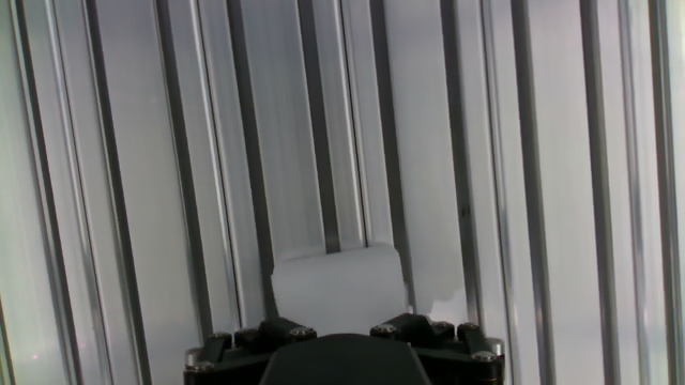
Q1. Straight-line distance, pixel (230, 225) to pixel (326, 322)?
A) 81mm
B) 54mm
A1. A)

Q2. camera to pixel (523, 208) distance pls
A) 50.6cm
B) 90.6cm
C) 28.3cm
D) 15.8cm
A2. C)

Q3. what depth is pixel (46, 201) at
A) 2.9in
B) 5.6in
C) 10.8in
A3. C)

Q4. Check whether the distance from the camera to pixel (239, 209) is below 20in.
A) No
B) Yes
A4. B)

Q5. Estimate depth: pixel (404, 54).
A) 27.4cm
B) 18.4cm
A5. A)

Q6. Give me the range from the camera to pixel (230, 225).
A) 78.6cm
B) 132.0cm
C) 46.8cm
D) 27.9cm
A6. D)

